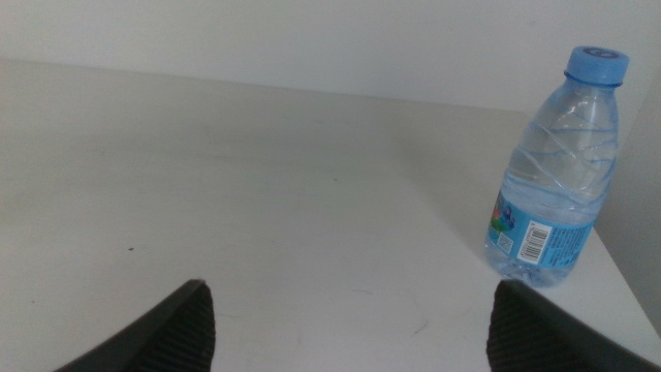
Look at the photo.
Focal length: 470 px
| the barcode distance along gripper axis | 0.184 metres. |
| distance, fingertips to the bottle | 0.228 metres. |
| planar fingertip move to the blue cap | Right: 0.144 metres / up: 0.043 metres. |
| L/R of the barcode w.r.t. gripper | Right. |
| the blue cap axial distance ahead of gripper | 0.174 metres. |
